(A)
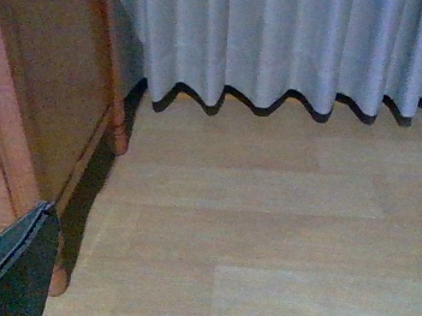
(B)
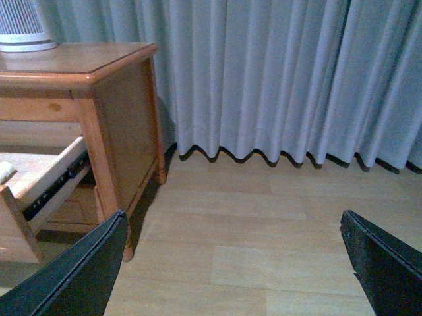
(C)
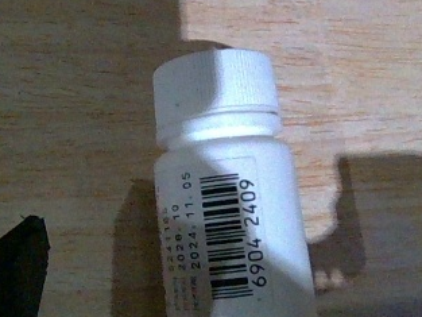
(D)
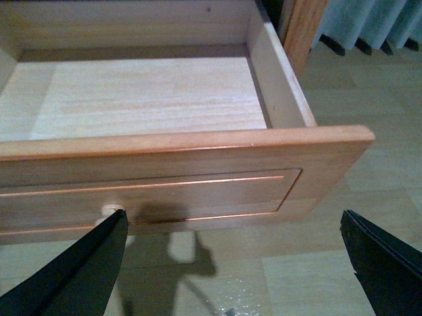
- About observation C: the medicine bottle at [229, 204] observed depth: 98mm
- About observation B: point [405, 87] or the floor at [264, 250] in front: The floor at [264, 250]
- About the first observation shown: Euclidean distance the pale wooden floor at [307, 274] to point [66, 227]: 411mm
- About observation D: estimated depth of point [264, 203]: 237mm
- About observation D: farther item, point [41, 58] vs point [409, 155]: Point [409, 155]
